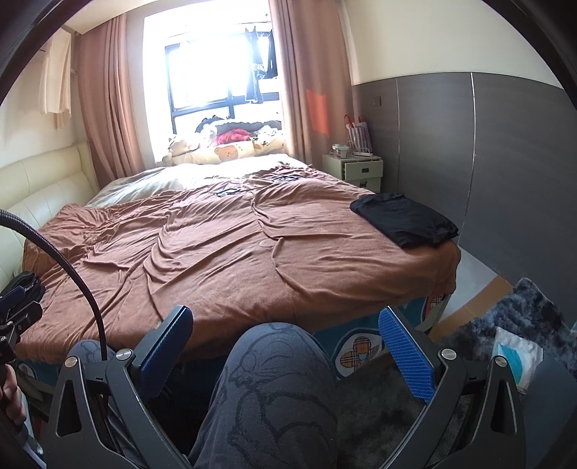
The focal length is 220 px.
> In this picture, how far from the camera is the spot at (236, 125)?
1.987 meters
> In this picture, how far from the camera is the spot at (313, 374)?
0.204 meters
> What's the difference between how far the spot at (194, 242) is and how far the spot at (273, 434) is from the camera?
0.416 meters
> Determine whether the spot at (347, 142) is positioned at a distance of less than 1 meter from the camera. Return a boolean.
false
> Note to self: check how much farther the spot at (145, 254) is from the camera than the spot at (277, 273).
0.105 meters
